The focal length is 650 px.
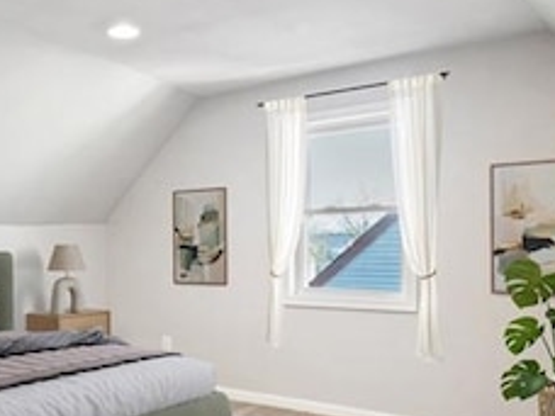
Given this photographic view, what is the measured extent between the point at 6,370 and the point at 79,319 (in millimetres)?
2292

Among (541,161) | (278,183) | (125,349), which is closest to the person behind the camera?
(125,349)

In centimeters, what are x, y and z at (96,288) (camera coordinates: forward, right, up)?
(574, -169, -74)

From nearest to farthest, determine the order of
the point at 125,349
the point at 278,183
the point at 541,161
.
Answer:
the point at 125,349 → the point at 541,161 → the point at 278,183

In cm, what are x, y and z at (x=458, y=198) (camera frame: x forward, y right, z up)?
(439, 109, 5)

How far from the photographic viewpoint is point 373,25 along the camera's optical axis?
12.8ft

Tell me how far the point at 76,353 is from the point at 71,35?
71.9 inches

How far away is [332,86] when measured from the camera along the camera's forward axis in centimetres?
483

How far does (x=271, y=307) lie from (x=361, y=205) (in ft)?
3.30

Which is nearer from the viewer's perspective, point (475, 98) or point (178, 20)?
point (178, 20)

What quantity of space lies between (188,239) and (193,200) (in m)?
0.33

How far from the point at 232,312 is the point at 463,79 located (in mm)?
2343

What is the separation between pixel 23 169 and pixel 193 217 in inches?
56.9

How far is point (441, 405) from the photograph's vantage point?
4.37 meters

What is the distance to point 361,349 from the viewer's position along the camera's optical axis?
467 cm

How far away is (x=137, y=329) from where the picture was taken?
561cm

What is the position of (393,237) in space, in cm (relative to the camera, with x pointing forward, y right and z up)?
(473, 75, -22)

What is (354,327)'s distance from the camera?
4710mm

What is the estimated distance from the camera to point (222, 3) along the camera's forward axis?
134 inches

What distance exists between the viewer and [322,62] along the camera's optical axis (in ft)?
15.0

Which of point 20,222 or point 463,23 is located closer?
point 463,23

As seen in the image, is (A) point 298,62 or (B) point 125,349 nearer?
(B) point 125,349

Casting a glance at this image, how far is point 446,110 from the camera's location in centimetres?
445
